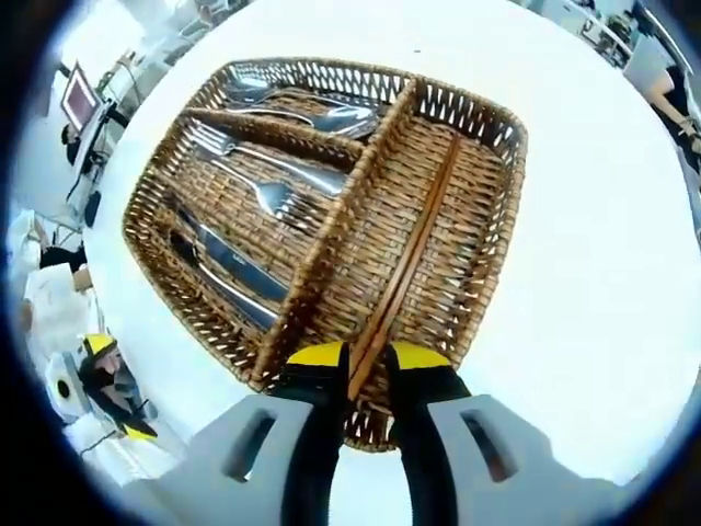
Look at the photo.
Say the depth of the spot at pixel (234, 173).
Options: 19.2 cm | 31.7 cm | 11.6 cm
19.2 cm
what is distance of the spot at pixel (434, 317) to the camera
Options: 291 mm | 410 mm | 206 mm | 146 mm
146 mm
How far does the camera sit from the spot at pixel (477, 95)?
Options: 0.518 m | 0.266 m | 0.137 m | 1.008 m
0.137 m
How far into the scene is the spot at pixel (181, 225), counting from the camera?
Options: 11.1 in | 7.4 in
7.4 in
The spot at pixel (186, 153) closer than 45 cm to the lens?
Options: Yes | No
Yes
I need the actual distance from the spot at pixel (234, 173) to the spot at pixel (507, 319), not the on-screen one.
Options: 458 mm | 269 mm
269 mm
